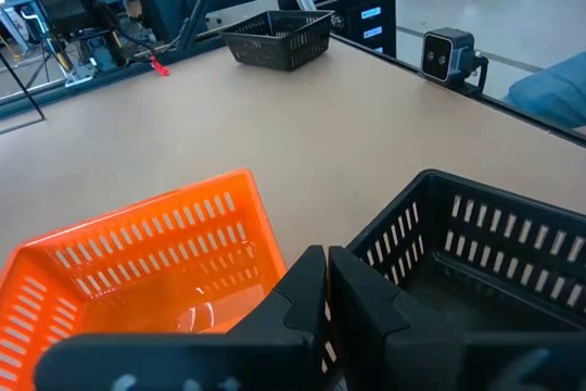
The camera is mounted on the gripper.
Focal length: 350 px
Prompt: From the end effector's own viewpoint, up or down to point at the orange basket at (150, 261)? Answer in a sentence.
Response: Seen from the hand camera, aiming at the orange basket at (150, 261) calls for a shift down.

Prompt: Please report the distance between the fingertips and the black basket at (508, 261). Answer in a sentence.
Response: The straight-line distance between the gripper tips and the black basket at (508, 261) is 126 mm.

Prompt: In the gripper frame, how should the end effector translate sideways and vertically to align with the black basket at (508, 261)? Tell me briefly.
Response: Move 102 mm right and 37 mm down.

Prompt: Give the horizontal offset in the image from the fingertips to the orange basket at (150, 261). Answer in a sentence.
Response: In the left-right direction, the orange basket at (150, 261) is displaced from the claw by 109 mm left.

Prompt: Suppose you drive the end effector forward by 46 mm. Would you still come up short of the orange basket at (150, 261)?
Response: yes

